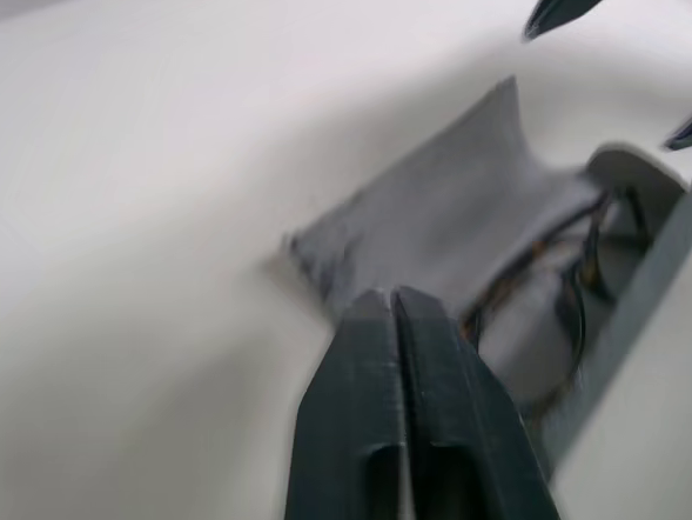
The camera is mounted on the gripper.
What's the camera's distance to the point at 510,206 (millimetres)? 219 mm
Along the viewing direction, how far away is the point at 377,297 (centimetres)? 9.0 cm
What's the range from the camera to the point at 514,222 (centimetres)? 21.3 cm
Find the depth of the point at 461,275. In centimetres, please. 19.5 cm
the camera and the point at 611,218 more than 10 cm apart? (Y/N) Y
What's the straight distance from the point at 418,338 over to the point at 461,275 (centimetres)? 12.9 cm
